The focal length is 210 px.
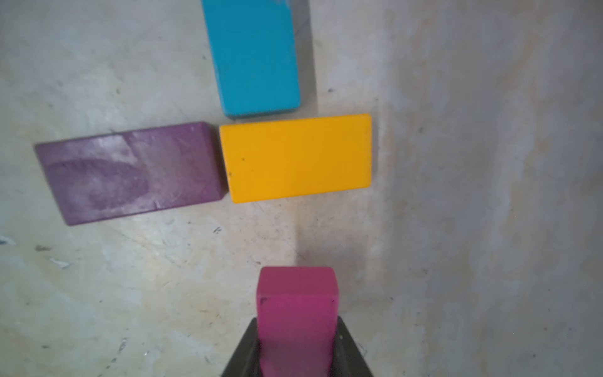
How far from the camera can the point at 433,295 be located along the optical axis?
13.3cm

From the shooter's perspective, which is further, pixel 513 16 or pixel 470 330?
pixel 470 330

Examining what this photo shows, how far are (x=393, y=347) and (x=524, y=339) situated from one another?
105 mm

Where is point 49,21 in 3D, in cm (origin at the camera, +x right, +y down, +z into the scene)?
(-9.1, -6.0, 7.8)

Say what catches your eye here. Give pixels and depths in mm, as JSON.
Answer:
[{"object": "orange block", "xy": [296, 157], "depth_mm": 87}, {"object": "magenta block", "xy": [297, 310], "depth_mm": 73}]

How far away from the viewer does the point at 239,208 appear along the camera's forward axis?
4.02 inches

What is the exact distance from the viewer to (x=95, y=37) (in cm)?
8.1

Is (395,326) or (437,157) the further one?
(395,326)

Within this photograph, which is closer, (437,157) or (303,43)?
(303,43)

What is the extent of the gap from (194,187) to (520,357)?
0.252m

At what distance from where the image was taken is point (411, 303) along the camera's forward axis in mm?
132

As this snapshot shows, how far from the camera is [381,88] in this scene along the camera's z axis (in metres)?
0.099

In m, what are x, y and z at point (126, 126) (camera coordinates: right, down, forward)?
(-0.072, -0.028, 0.089)

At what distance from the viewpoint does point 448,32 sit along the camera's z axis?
0.097 metres

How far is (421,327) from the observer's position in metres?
0.138

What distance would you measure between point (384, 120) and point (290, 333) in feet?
0.313

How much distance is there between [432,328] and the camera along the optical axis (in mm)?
140

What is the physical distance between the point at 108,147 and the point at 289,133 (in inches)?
2.66
